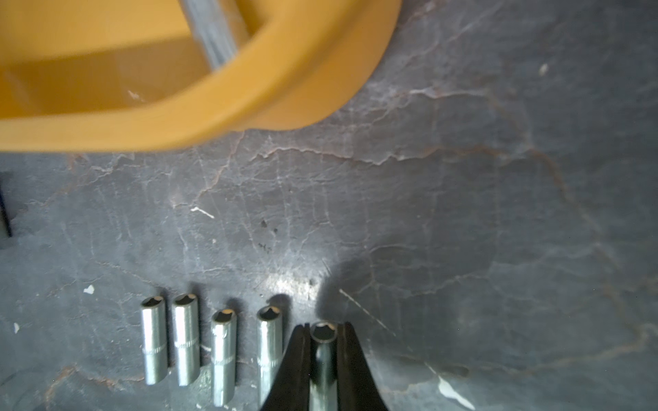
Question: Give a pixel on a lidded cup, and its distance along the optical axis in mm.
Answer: not in view

Question: Depth estimate for the spot at (177, 338), please.
Answer: approximately 122 mm

Question: Which is farther away in this picture, the spot at (175, 34) or the spot at (571, 186)?
Answer: the spot at (175, 34)

